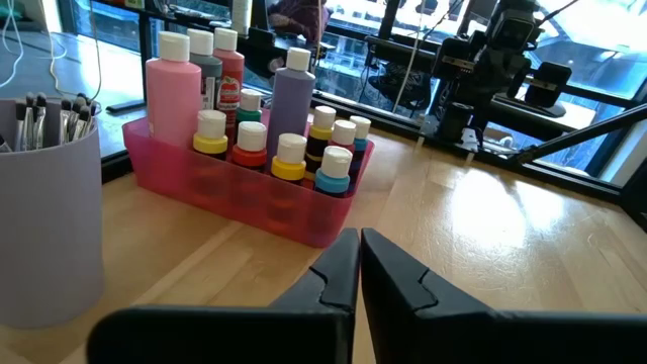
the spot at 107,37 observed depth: 370.8 centimeters
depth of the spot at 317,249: 33.8 centimeters
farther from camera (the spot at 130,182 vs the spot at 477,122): the spot at 477,122
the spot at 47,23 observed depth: 365.7 centimeters
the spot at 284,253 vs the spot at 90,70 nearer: the spot at 284,253
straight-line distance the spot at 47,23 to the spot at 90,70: 126.5 centimeters
